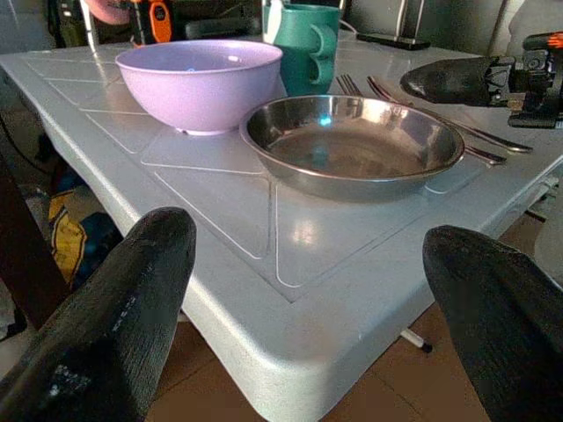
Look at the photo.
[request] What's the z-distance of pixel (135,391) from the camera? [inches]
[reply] 2.6
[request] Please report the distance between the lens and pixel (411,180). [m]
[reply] 0.210
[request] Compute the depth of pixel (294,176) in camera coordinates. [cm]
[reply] 22.4
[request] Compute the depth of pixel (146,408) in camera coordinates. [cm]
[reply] 7.1
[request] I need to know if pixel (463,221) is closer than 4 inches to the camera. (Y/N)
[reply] N
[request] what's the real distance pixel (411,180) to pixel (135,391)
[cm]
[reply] 18.5
